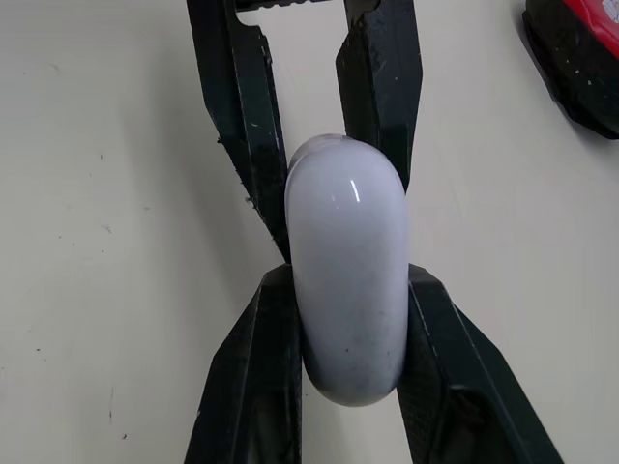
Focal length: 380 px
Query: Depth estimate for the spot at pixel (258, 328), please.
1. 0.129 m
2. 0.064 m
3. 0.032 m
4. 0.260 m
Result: 2.
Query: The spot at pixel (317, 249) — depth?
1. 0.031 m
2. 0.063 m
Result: 2.
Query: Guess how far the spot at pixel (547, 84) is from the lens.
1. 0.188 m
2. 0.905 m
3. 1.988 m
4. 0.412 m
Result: 4.
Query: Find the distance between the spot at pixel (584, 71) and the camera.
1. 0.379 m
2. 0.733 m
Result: 1.
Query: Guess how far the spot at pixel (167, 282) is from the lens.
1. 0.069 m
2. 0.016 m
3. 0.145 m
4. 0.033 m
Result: 3.
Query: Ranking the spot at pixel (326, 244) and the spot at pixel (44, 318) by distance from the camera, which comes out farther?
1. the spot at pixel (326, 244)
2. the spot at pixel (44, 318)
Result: 2.
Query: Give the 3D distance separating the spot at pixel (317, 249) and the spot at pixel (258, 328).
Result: 0.017 m
